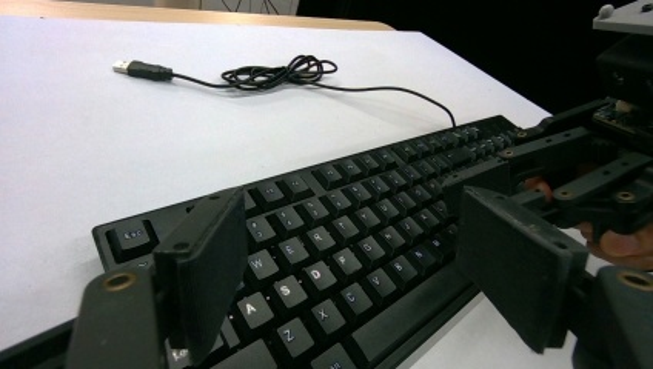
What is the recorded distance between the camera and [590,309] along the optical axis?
2.41 inches

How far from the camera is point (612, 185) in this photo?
6.36 inches

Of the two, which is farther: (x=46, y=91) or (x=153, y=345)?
(x=46, y=91)

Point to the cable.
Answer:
(281, 73)

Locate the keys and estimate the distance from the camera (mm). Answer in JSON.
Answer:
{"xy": [347, 237], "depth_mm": 194}

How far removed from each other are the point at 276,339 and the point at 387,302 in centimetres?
6.3

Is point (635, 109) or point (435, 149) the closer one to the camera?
point (635, 109)

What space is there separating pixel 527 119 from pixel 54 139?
53.6 cm

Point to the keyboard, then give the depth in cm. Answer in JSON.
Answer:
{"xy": [401, 177], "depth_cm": 24.9}

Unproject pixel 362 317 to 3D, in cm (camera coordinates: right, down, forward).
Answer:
(1.8, 6.6, 16.5)

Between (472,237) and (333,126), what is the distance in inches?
9.36

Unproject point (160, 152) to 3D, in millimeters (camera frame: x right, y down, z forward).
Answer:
(-114, -22, 229)

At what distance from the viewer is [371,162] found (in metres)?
0.251

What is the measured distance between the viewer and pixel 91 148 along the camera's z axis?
8.44 inches

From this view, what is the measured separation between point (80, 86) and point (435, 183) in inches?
11.10

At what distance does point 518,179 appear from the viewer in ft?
0.686

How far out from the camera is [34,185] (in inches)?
7.24

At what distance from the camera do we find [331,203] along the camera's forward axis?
209mm

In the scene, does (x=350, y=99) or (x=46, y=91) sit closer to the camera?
(x=46, y=91)

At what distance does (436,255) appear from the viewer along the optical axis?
20.8 centimetres
